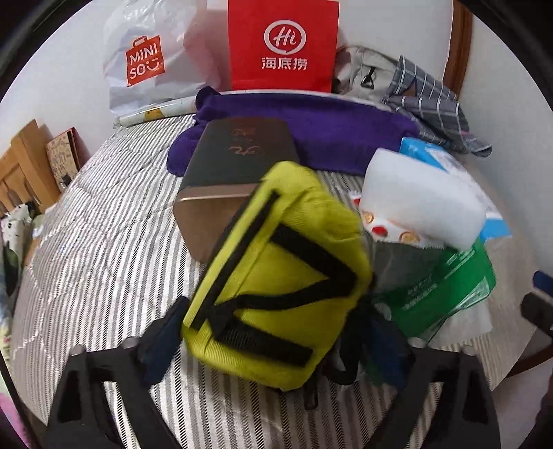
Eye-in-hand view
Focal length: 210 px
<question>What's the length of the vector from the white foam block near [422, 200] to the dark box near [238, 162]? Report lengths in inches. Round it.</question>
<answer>roughly 4 in</answer>
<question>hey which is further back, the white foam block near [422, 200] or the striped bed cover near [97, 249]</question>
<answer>the striped bed cover</answer>
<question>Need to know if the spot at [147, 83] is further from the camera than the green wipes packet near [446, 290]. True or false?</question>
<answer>true</answer>
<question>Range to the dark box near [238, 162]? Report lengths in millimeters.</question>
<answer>roughly 124 mm</answer>
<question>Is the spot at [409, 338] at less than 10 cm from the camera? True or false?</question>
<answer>true</answer>
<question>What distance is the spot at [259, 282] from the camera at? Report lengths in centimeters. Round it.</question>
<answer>roughly 9 cm</answer>
